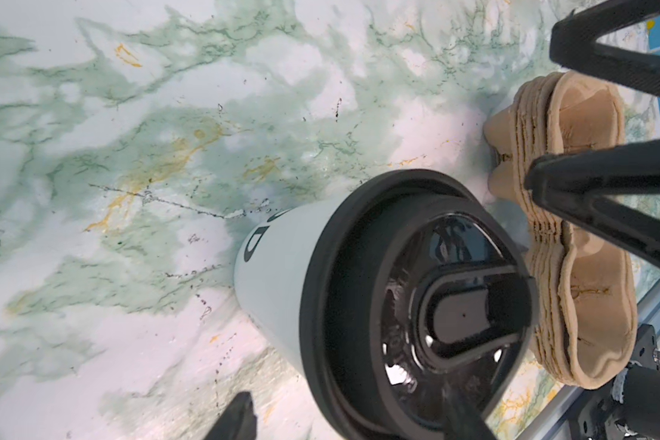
My fingers vs the black lid near (x=420, y=295): how far apart, left to right (cm)? Roughly is fine.
right: 2
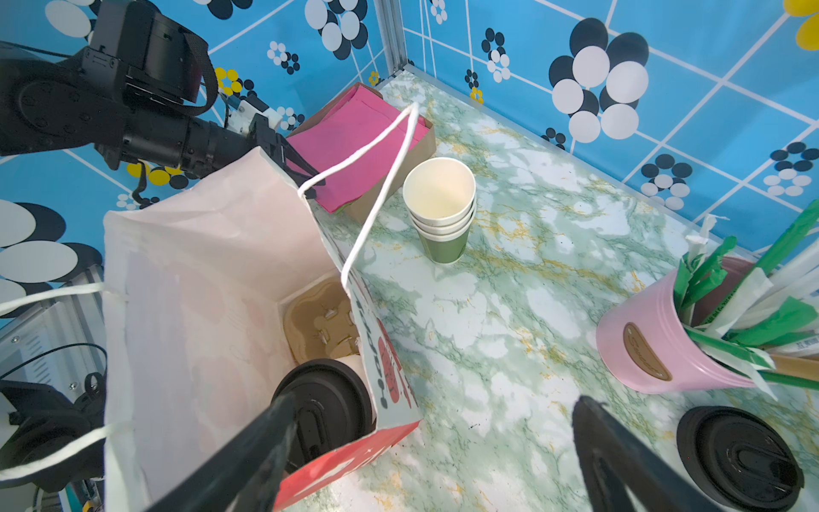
My fingers vs the pink cup: how far apart, left to right (cm)? Roughly is fine.
right: 22
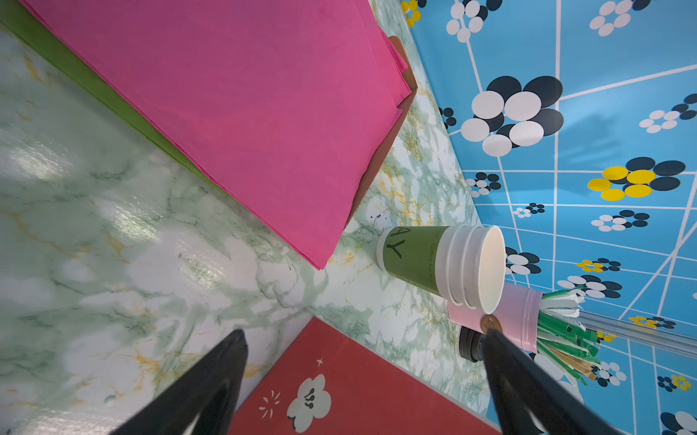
My fingers vs the pink napkin near (x=262, y=83): how far apart, left to right (cm)? Roughly is fine.
left: 7
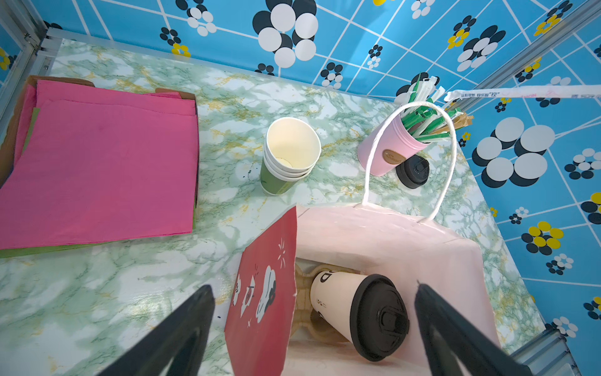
My fingers vs the paper cup near (x=293, y=145): how far apart, left to right (cm)? Roughly is fine.
left: 3
